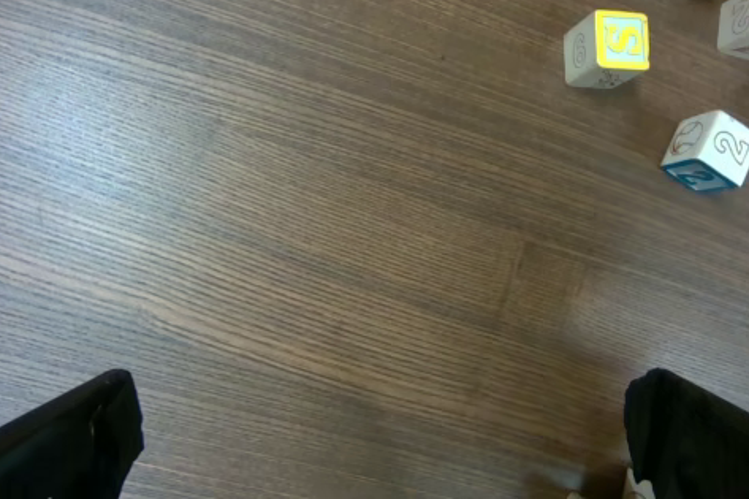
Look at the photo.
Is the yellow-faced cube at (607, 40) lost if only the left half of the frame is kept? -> yes
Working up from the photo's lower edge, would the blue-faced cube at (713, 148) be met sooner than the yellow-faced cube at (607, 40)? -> yes
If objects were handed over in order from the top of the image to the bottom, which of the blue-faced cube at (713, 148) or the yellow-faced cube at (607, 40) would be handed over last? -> the blue-faced cube
